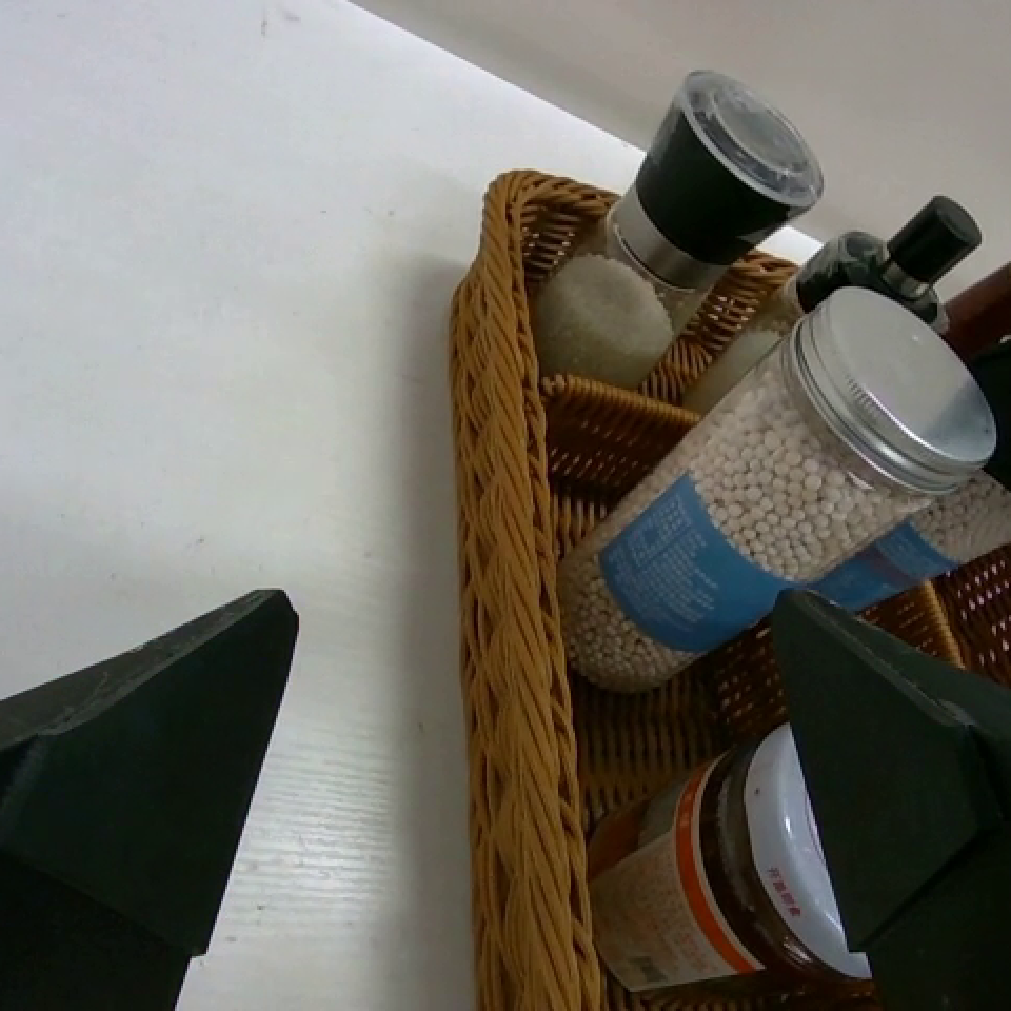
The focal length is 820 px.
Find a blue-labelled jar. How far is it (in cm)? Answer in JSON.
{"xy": [782, 506], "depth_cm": 21.4}
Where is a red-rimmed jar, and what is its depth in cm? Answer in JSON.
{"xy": [740, 885], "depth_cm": 19.1}
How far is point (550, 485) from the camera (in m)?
0.332
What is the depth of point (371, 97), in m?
0.430
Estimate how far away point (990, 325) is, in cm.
35.7
